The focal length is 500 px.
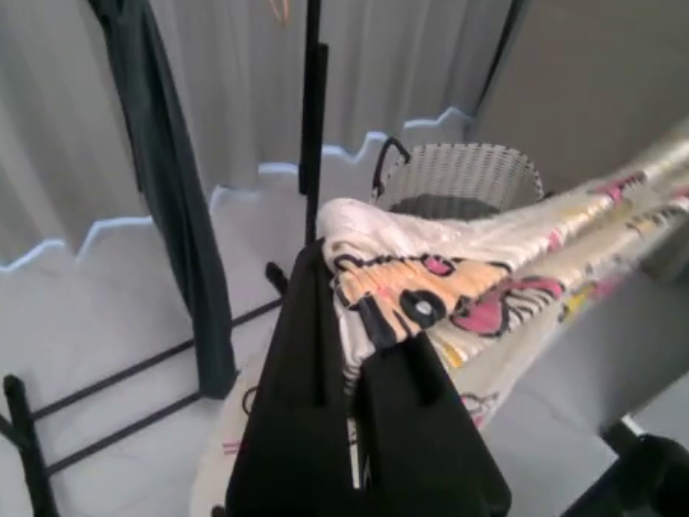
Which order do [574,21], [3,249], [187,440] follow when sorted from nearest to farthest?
[187,440] → [3,249] → [574,21]

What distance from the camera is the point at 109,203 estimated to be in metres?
1.39

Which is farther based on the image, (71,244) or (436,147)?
(71,244)

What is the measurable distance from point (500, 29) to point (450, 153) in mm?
933

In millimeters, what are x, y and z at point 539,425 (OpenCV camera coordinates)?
(450, 388, 1178)

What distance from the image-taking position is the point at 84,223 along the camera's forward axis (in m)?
1.36

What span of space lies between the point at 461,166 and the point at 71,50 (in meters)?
0.93

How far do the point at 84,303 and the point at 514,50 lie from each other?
4.986 ft

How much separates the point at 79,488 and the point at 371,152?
1.39 meters

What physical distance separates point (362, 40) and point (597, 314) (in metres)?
1.03

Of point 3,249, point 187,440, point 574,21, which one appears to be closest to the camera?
point 187,440

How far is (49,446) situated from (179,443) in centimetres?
28.6

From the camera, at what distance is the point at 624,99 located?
143.7cm

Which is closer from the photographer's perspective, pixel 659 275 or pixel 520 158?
pixel 520 158

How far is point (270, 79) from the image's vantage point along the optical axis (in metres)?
1.43

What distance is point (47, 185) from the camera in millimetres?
1219

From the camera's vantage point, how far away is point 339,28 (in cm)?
142.9

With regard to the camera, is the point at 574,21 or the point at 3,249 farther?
the point at 574,21

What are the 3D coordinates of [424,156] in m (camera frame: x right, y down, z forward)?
(0.177, -0.228, 1.130)

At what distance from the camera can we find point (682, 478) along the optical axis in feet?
1.90

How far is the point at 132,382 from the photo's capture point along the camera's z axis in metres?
1.13

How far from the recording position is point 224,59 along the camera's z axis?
1276mm

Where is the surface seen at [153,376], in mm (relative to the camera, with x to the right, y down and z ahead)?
(-464, 288, 1143)
